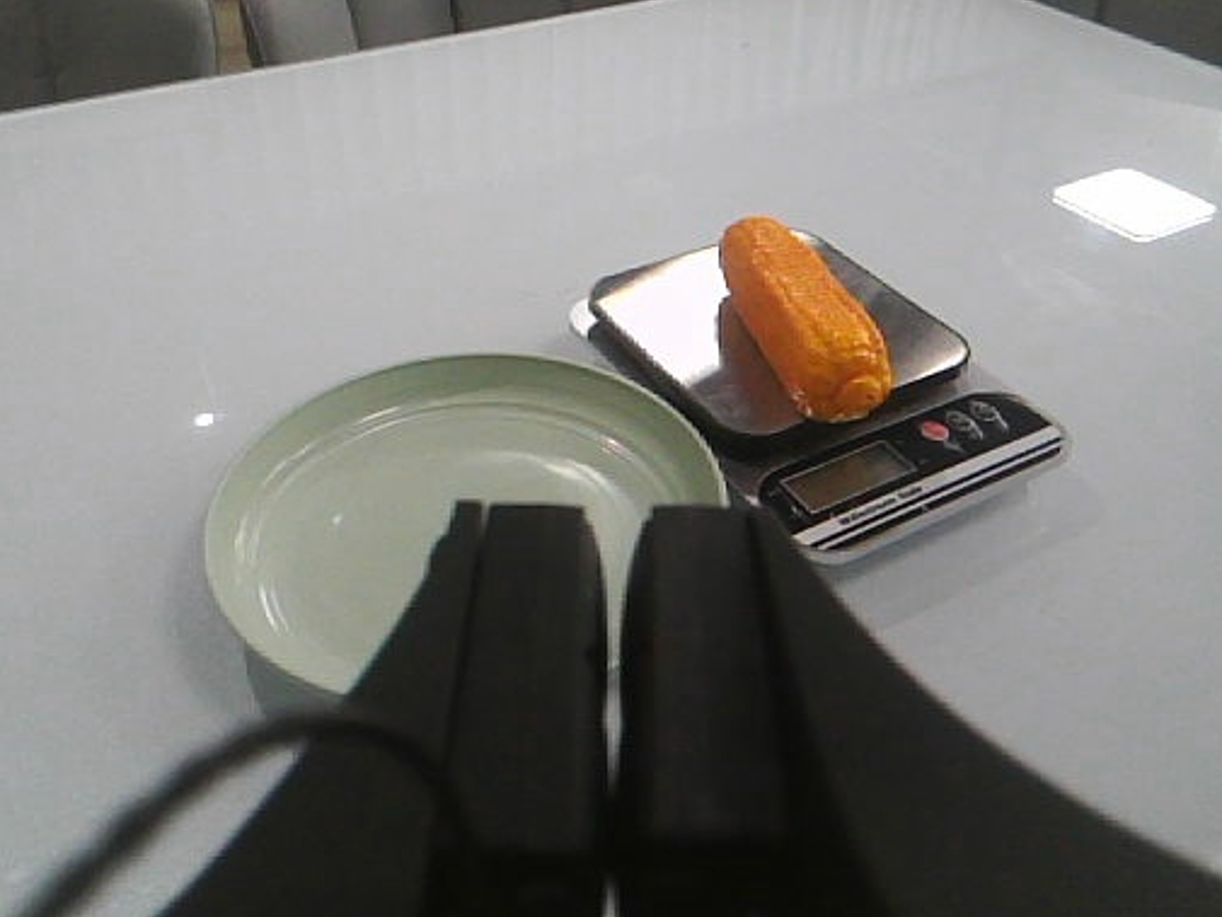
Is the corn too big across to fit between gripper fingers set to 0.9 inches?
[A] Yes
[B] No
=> [A] Yes
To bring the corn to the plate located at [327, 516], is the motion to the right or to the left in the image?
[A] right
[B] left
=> [B] left
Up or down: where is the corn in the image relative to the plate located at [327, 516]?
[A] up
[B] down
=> [A] up
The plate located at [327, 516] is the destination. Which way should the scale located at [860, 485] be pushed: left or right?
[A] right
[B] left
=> [B] left
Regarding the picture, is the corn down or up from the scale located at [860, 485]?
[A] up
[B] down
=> [A] up
